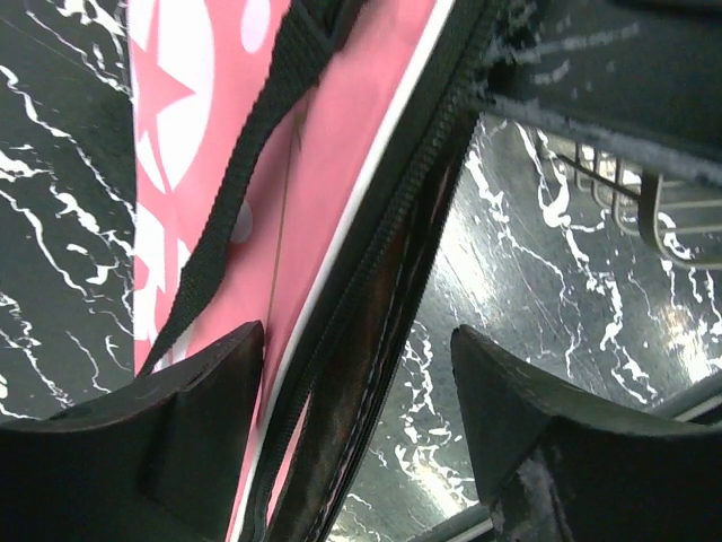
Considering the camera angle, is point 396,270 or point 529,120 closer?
point 529,120

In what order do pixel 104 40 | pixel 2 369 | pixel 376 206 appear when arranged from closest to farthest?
1. pixel 376 206
2. pixel 104 40
3. pixel 2 369

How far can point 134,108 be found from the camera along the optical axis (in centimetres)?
24.5

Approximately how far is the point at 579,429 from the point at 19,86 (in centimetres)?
31.1

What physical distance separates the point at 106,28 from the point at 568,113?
0.26 metres

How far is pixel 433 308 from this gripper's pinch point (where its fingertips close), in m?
0.16

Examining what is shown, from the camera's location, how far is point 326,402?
0.12m

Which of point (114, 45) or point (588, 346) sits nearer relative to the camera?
point (114, 45)

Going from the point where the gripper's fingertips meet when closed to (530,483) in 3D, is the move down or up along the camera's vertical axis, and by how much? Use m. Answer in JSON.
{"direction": "down", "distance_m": 0.018}

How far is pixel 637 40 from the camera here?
2.78 inches

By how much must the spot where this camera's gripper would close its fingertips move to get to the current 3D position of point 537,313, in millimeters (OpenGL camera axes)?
(123, -7, -153)

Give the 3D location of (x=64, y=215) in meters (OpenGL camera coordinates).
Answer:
(-0.180, 0.036, -0.263)

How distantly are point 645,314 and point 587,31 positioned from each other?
0.959 ft

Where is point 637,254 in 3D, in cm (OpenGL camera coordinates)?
(18.6, 1.4, -29.4)

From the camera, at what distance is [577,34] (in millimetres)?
76

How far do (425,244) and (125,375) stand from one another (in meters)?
0.27

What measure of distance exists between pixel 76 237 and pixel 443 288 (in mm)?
234

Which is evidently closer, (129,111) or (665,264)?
(129,111)

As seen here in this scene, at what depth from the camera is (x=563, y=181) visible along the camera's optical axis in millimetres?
276

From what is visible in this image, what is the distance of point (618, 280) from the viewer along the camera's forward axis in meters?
0.30

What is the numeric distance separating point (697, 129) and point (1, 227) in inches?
13.14

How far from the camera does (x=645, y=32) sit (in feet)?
0.23

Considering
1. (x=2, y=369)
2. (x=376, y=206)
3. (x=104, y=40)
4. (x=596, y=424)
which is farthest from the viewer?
(x=2, y=369)

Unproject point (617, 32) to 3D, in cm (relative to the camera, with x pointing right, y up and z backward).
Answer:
(4.2, 4.0, -7.2)

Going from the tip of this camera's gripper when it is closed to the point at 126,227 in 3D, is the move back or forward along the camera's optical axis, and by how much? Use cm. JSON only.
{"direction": "forward", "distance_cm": 11.9}

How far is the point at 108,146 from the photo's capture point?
0.25 m

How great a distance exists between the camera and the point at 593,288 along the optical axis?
300 millimetres
